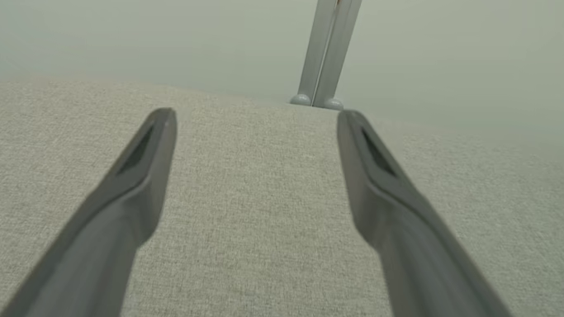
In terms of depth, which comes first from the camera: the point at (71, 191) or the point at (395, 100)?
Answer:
the point at (71, 191)
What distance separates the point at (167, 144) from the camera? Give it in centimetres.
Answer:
9.3 cm
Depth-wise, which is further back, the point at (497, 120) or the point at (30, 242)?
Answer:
the point at (497, 120)
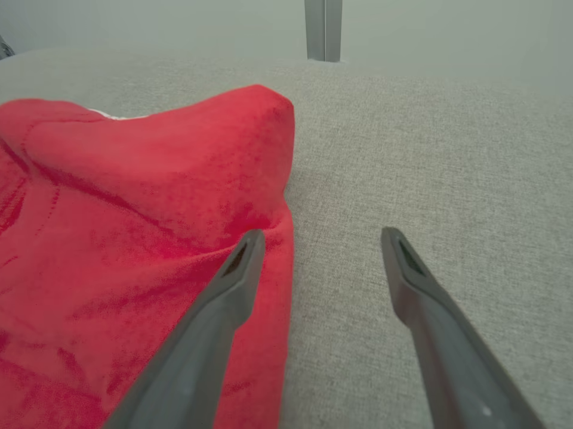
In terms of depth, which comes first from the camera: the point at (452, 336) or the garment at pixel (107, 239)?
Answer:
the point at (452, 336)
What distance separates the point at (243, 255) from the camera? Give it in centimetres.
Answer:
9.5 cm
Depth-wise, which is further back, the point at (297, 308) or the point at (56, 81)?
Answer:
the point at (56, 81)
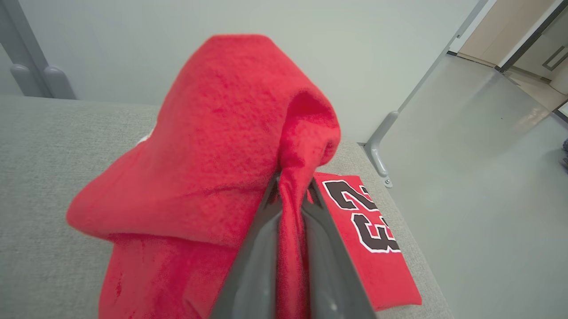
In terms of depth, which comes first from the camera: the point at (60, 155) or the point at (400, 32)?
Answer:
the point at (60, 155)
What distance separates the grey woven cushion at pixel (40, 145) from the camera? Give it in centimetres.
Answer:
21.0 cm
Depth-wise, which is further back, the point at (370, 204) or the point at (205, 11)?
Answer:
the point at (205, 11)
